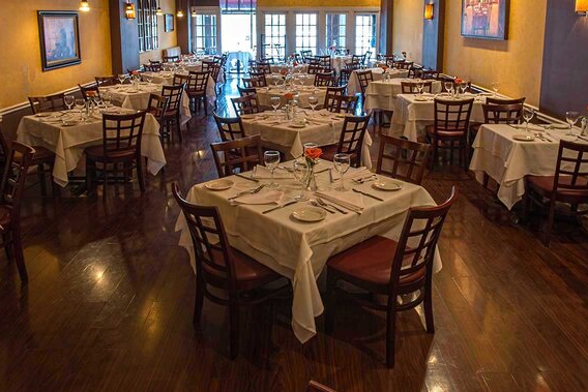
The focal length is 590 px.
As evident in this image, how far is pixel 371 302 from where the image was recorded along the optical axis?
12.2ft

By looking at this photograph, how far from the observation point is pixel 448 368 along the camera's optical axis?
3.43 meters

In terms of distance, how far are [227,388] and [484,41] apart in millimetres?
8388

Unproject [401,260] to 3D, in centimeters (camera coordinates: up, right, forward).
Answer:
(-36, 60, 332)

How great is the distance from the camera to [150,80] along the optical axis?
11653 millimetres

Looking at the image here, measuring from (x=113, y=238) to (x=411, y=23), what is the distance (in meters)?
11.9

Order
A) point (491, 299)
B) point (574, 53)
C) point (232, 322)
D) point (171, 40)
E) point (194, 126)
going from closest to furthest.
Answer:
point (232, 322) < point (491, 299) < point (574, 53) < point (194, 126) < point (171, 40)

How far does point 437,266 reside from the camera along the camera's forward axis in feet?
12.9

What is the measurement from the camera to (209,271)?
3.62 metres

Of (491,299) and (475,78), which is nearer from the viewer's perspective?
(491,299)

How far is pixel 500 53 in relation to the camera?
921 cm

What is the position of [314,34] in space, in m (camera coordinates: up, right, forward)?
(5.91, 0.74, 21.48)

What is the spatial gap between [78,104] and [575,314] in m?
6.42

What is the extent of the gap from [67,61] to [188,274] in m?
6.91

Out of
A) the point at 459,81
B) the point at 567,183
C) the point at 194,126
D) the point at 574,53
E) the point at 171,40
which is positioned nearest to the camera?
the point at 567,183

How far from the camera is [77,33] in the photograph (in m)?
10.7

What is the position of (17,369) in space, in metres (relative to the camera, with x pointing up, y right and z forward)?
(-0.99, -1.58, 3.44)

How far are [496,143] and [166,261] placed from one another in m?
3.52

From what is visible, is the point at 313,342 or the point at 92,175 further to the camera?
the point at 92,175

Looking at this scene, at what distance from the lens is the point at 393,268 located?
3339 millimetres

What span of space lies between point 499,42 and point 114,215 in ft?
21.4

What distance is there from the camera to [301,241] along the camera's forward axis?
3.24m

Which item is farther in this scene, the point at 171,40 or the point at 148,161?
the point at 171,40
